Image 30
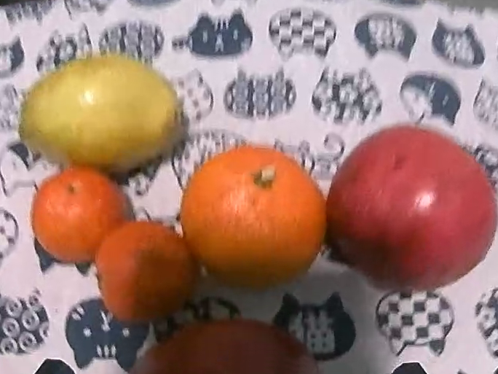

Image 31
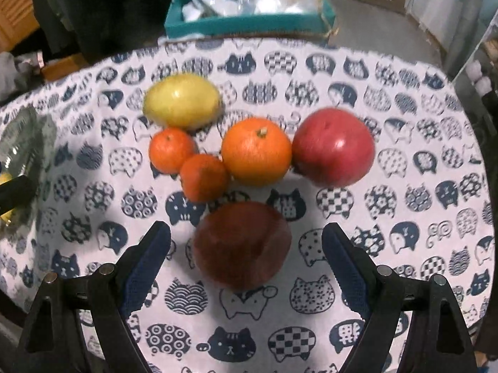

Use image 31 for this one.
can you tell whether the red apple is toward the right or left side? right
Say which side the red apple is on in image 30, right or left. right
